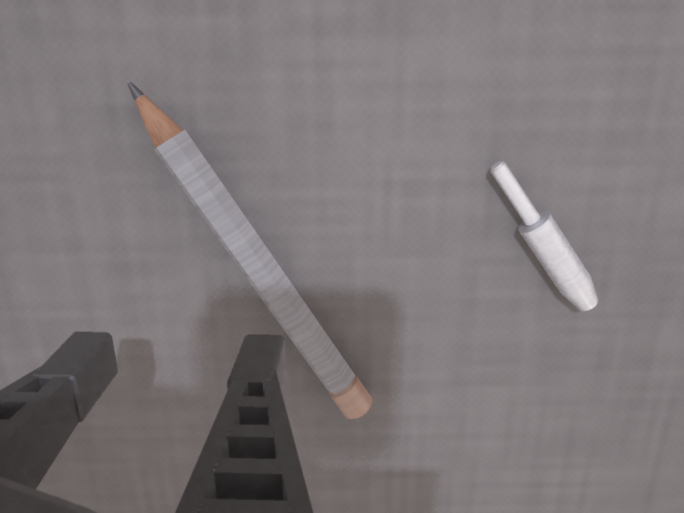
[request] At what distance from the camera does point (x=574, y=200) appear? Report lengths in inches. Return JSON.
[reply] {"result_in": 5.6}
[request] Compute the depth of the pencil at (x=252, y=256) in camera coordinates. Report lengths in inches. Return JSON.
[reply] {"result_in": 5.5}
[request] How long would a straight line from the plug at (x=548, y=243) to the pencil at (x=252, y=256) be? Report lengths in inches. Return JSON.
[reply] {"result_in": 2.9}
